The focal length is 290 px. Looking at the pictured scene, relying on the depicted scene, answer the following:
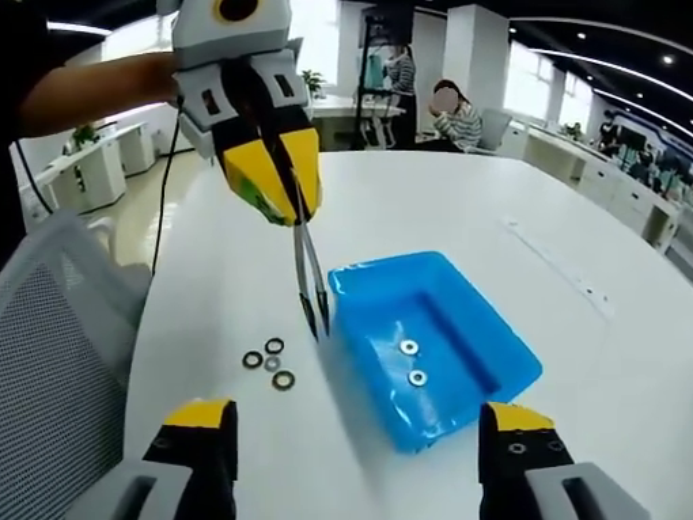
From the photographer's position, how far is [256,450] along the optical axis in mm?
168

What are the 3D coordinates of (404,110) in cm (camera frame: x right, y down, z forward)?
(46.1, -125.2, 213.3)

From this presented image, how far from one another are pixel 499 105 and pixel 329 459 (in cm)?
507.0

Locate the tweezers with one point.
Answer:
(305, 280)

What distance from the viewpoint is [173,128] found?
347.9 centimetres

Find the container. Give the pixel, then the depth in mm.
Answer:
(498, 340), 212 mm

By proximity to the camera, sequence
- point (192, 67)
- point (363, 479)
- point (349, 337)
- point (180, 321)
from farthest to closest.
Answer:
point (180, 321), point (349, 337), point (363, 479), point (192, 67)

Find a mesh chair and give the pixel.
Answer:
[22,368]

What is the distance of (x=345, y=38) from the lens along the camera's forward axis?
332.8 cm

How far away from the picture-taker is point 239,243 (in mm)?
388

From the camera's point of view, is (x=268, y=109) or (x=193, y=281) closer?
(x=268, y=109)

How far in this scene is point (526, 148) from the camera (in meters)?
2.44

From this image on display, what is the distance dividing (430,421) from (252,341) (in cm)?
17.2

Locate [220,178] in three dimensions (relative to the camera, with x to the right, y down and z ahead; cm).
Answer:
(-29.8, -19.6, 61.9)

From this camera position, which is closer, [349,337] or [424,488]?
[424,488]

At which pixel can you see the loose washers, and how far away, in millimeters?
(269, 360), 236 millimeters

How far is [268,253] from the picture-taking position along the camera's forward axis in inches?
14.57

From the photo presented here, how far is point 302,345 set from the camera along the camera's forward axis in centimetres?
25.2

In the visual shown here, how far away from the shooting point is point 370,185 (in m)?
0.58

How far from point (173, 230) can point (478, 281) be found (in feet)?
1.56

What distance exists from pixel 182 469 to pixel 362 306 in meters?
0.23
